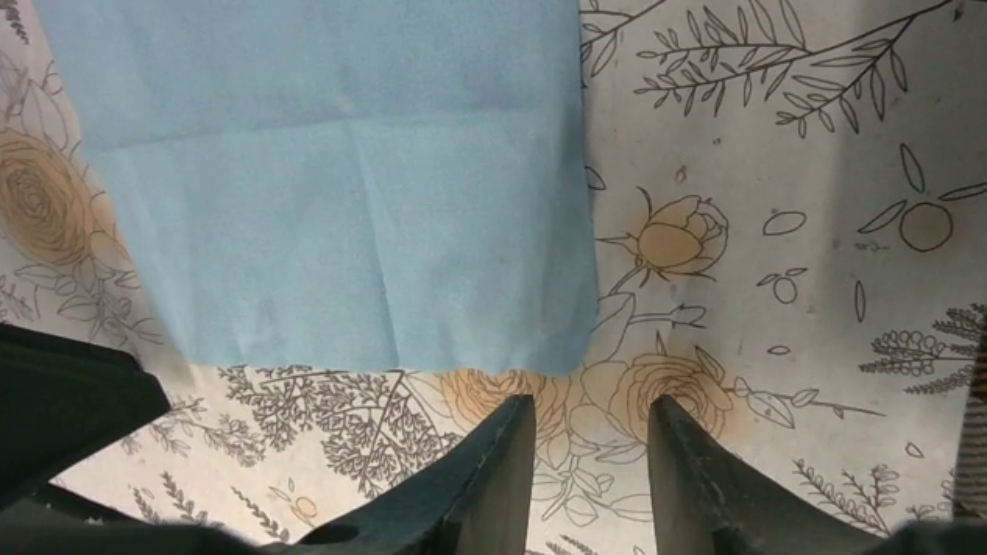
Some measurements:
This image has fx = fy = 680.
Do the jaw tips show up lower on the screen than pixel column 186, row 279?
yes

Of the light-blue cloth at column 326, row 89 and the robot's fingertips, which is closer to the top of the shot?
the light-blue cloth at column 326, row 89

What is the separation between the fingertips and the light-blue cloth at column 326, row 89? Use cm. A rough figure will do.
9 centimetres

